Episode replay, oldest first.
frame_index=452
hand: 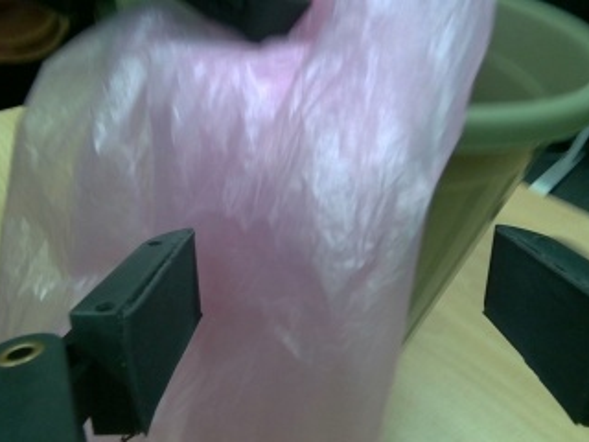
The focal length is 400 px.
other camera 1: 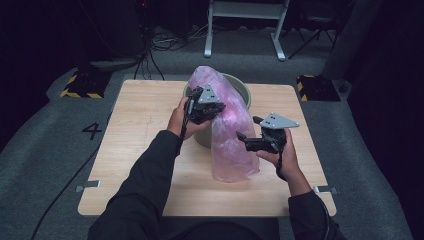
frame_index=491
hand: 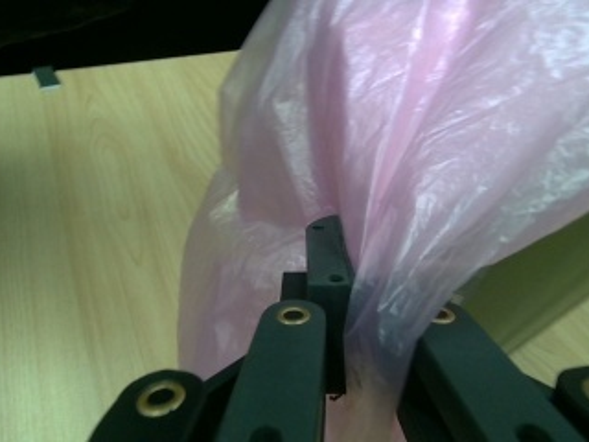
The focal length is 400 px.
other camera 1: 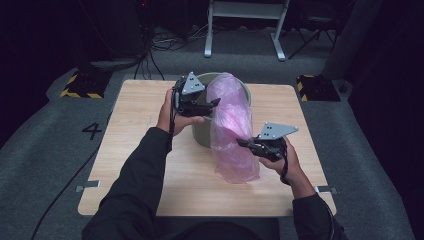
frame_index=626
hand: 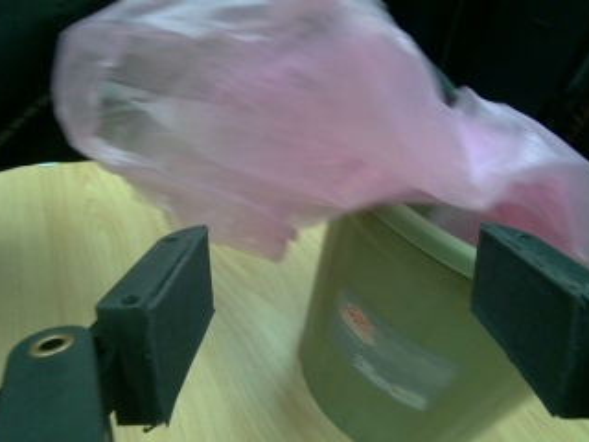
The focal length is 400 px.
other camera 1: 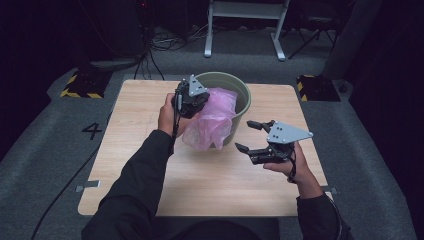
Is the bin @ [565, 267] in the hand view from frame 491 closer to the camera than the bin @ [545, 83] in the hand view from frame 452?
Yes.
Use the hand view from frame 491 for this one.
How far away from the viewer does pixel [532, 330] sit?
20.1 cm.
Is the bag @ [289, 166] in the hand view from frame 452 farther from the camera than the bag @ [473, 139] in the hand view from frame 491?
Yes.
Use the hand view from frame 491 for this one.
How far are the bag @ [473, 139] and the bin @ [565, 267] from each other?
11.5 cm.
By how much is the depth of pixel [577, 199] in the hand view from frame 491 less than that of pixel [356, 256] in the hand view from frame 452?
4.2 cm.
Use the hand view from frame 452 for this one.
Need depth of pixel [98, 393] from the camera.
6.6 cm.
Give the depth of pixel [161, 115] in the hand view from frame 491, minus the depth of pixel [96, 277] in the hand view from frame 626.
6.7 cm.
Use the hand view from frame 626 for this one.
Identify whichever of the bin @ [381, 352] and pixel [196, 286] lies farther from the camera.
The bin @ [381, 352].
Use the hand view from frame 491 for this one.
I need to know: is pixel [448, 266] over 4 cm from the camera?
Yes.
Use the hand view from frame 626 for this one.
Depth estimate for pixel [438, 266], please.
18.1 cm.
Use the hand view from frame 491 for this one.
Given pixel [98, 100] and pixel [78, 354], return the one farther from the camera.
Pixel [98, 100].
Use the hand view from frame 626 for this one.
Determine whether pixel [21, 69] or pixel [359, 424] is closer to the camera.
Pixel [21, 69].
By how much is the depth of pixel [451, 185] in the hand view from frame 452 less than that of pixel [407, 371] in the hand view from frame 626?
9.2 cm.
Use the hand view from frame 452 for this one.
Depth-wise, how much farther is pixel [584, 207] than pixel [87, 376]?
144.7 cm.
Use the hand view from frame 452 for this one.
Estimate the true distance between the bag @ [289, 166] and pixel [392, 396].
19.5 cm.
